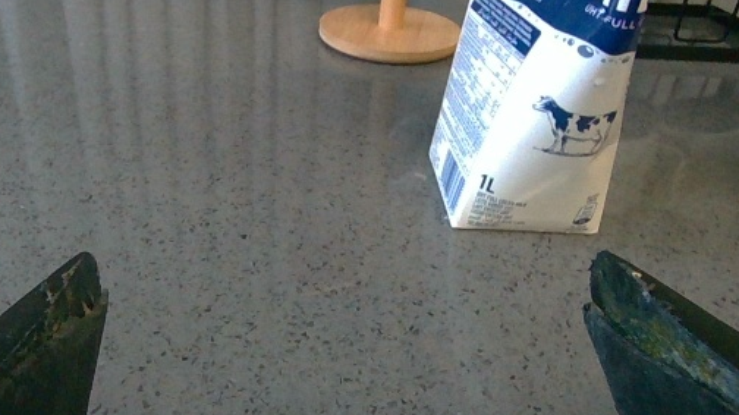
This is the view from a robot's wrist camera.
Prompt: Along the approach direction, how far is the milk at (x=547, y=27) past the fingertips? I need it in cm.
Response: approximately 15.3 centimetres

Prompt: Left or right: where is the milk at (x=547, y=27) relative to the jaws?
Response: right

